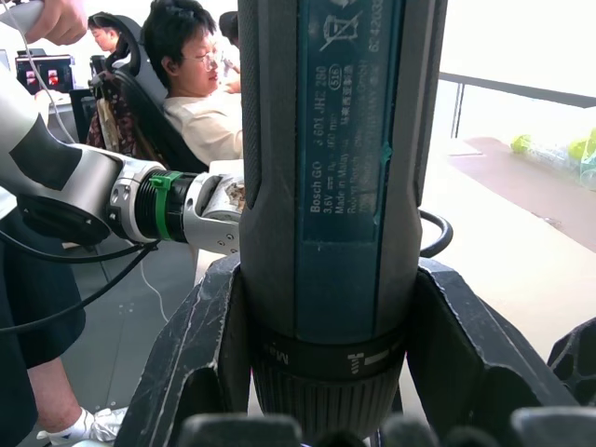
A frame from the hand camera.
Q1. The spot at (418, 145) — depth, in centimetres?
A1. 6.1 centimetres, roughly.

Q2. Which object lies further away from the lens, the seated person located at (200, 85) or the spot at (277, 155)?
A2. The seated person located at (200, 85) is more distant.

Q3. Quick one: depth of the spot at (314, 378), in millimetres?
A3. Close to 73 millimetres.

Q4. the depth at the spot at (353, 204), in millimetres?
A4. Estimated at 60 millimetres.

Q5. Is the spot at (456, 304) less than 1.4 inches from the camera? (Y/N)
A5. N

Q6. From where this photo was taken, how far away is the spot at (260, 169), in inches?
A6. About 2.5 inches from the camera.

